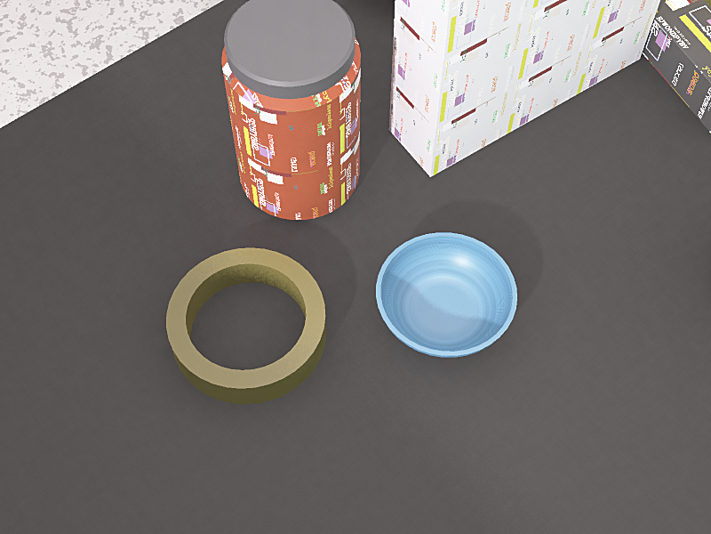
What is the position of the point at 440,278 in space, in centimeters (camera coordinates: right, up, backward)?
(5.7, -0.7, -68.4)

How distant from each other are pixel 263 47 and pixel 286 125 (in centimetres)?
4.7

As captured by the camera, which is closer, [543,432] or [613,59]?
[543,432]

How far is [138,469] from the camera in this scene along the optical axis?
0.620 m

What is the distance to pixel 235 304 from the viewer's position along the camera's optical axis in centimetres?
67.8

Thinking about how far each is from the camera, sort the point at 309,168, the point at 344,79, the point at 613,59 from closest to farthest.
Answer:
the point at 344,79, the point at 309,168, the point at 613,59

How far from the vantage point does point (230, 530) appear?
600 millimetres

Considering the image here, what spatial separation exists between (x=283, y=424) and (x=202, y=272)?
11.2cm

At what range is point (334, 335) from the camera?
66.6 cm

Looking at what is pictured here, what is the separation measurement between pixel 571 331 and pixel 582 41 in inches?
8.06

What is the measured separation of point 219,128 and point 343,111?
156 millimetres

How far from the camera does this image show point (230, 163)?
2.419 feet

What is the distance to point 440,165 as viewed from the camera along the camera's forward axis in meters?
0.726

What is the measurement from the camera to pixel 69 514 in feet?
1.985

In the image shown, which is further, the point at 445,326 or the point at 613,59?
the point at 613,59

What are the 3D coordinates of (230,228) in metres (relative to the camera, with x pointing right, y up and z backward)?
(-0.087, 0.027, -0.709)

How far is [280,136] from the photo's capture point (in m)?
0.627
